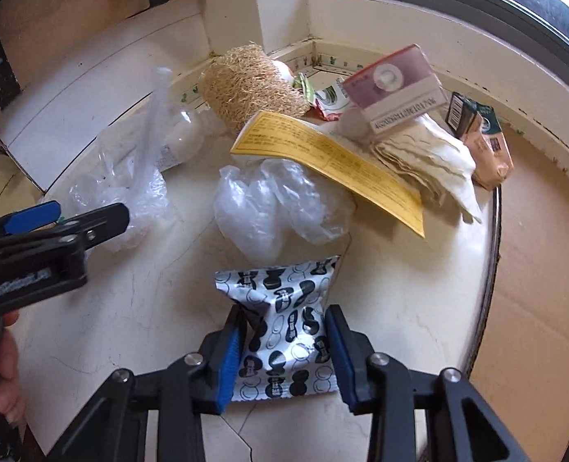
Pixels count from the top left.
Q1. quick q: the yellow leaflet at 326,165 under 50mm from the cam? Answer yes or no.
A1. no

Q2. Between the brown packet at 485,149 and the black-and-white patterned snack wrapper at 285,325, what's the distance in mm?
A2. 186mm

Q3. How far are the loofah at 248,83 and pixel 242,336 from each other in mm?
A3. 165mm

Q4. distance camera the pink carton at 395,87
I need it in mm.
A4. 108mm

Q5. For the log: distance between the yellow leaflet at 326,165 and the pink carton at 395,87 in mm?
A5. 61mm

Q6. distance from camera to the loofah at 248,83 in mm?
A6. 161mm

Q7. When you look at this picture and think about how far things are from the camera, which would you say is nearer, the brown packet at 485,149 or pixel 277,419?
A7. pixel 277,419

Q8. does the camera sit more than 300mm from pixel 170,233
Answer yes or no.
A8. no

